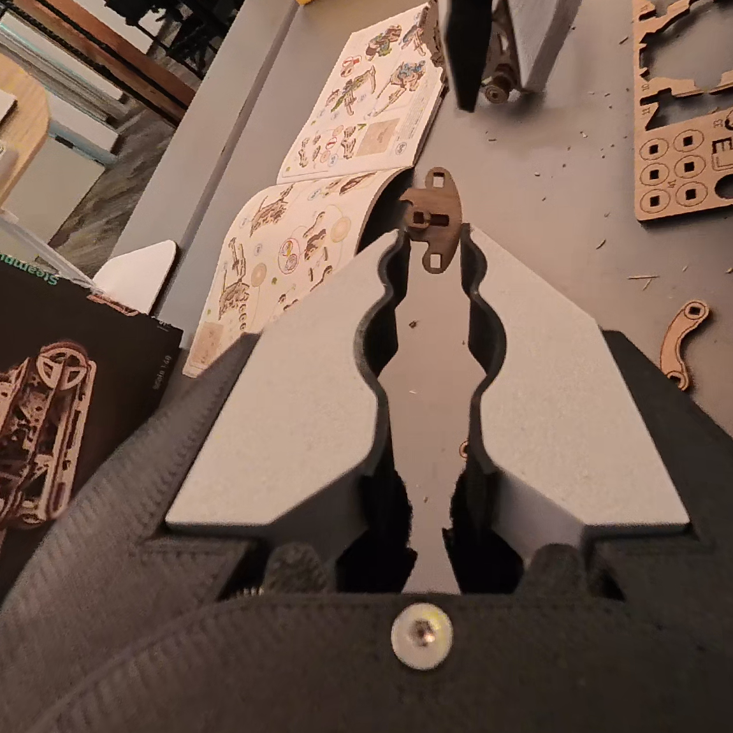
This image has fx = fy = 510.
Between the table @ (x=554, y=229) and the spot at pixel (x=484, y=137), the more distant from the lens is the spot at pixel (x=484, y=137).
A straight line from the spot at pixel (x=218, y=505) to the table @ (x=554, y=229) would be 17.5 cm long.
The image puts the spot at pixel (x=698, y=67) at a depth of 17.3 cm.
